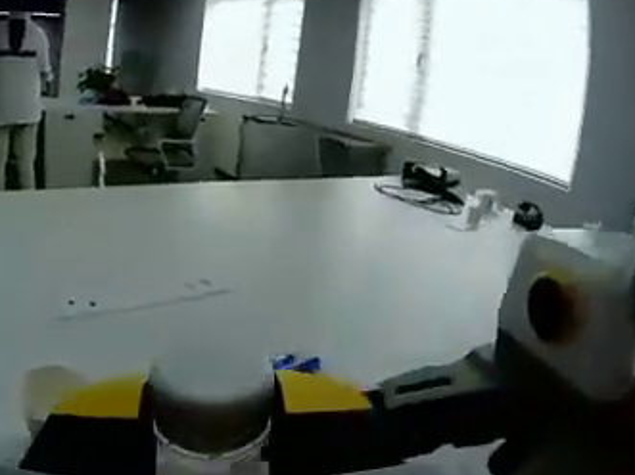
Find the depth of the white table located at (66, 259). Answer: About 0.61 meters.
Find the depth of the paper cup located at (47, 391). Answer: About 0.27 meters.
Find the depth of the thin white strip located at (142, 299). Answer: About 0.57 meters.
